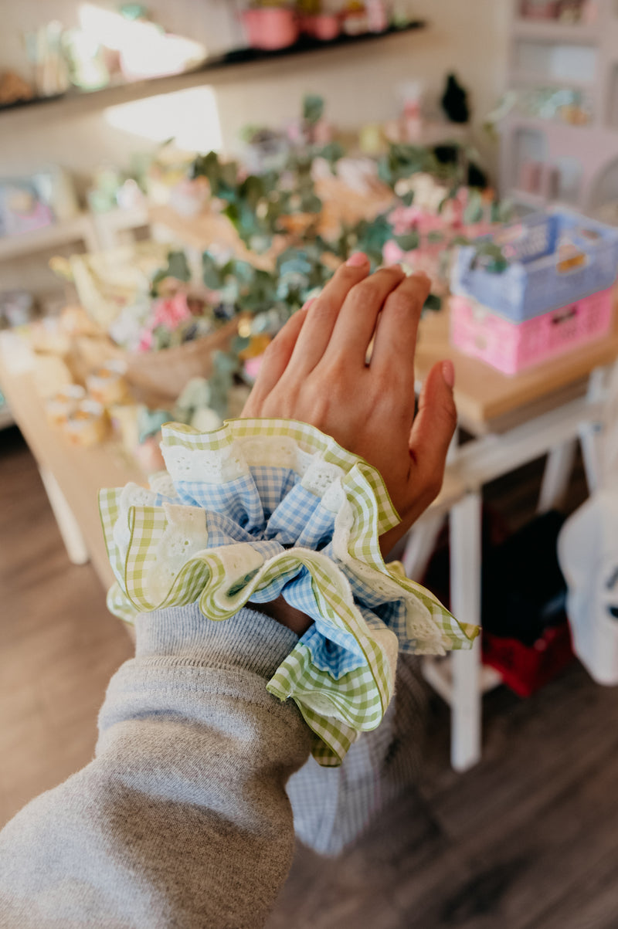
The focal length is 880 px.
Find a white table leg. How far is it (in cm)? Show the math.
Location: (465, 614)
Edges: (465, 770), (467, 494)
Apparent span = √((467 − 465)² + (770 − 494)²) = 276 px
True span ≈ 53.5 cm
Distance from the camera = focal length × true span ÷ apparent span = 880 × 53.5 ÷ 276 = 170.6 cm
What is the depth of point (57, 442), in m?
1.71
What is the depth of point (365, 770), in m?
1.30
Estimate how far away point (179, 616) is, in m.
0.92
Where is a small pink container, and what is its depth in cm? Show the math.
Location: (528, 333)
Edges: (452, 340), (609, 321)
Apparent span = √((609 − 452)² + (340 − 321)²) = 158 px
True span ≈ 27.1 cm
Distance from the camera = focal length × true span ÷ apparent span = 880 × 27.1 ÷ 158 = 150.9 cm
